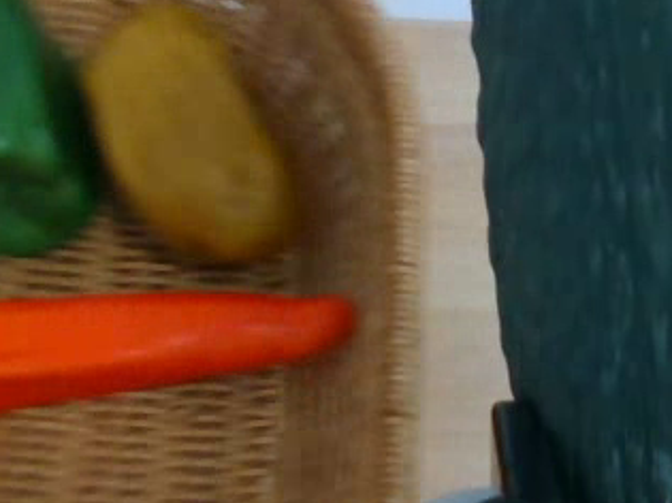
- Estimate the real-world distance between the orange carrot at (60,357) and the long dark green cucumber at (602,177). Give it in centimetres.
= 27
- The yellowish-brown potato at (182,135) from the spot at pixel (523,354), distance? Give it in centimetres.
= 25
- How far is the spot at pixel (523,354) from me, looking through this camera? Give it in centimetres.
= 18
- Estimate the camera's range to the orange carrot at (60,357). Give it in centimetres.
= 41
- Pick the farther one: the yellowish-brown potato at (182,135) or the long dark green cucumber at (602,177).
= yellowish-brown potato
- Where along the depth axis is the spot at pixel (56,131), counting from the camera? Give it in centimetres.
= 41
